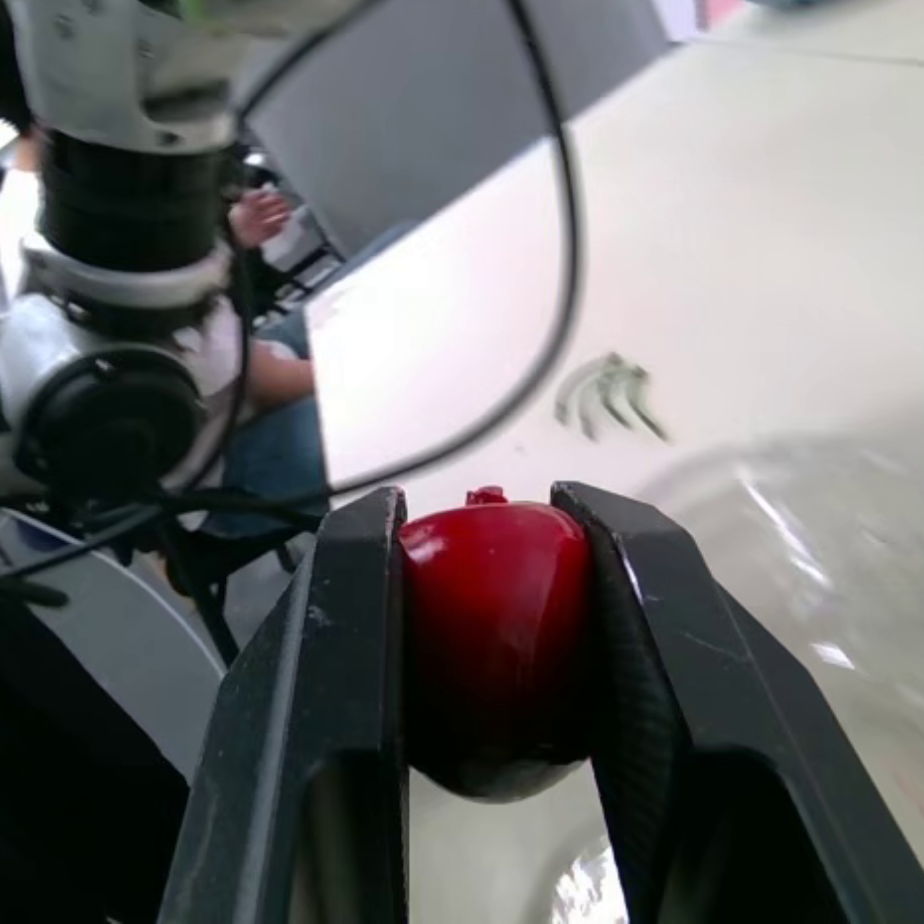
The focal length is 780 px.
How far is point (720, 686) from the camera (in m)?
0.060
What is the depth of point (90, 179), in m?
0.230
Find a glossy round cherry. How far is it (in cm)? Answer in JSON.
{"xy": [495, 646], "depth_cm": 7.4}
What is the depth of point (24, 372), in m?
0.259
